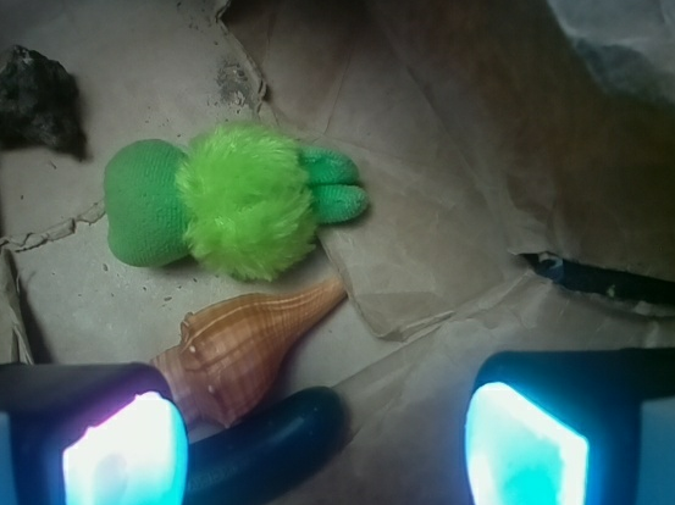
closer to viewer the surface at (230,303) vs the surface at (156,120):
The surface at (230,303)
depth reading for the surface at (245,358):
4 inches
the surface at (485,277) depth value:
5 inches
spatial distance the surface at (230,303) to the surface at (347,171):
2 inches
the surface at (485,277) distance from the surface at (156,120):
5 inches
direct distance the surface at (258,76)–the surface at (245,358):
4 inches
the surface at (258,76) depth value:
5 inches
